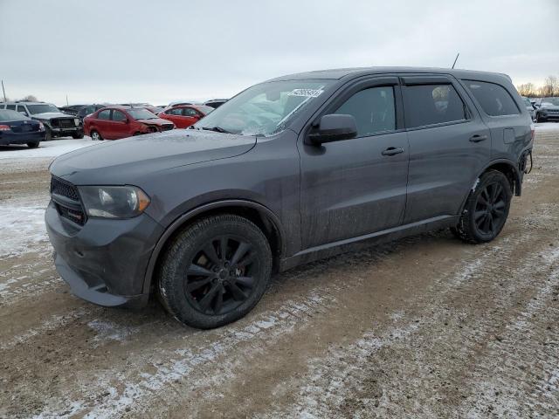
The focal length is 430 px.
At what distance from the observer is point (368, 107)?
3582 millimetres

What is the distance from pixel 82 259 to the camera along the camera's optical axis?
106 inches

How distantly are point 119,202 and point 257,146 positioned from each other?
100 centimetres

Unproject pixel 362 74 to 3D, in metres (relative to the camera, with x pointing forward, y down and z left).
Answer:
(3.59, -1.12, -0.68)

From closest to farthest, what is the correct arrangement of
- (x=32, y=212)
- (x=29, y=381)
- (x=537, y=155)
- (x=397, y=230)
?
(x=29, y=381), (x=397, y=230), (x=32, y=212), (x=537, y=155)

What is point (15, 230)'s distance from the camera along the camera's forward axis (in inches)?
203

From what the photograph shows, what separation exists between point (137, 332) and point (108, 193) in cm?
100

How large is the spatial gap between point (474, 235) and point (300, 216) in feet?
7.43

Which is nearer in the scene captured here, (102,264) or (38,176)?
(102,264)

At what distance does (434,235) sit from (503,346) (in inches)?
92.4

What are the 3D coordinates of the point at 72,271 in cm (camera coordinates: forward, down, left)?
(294, 42, 141)

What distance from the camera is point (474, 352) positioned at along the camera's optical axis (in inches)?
105

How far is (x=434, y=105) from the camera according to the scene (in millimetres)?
4023

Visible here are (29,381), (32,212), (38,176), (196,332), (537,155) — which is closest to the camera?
(29,381)

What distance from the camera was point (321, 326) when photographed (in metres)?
2.99

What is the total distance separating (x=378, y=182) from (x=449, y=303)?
1075 millimetres

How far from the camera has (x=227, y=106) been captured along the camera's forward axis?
4223 millimetres

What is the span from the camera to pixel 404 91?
12.5 ft

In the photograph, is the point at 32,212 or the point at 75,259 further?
the point at 32,212

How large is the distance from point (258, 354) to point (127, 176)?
1.35m

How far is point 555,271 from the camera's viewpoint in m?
3.83

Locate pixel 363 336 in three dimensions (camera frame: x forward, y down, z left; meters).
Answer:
(2.85, 0.84, -0.55)

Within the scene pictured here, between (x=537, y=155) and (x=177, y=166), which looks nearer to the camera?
(x=177, y=166)
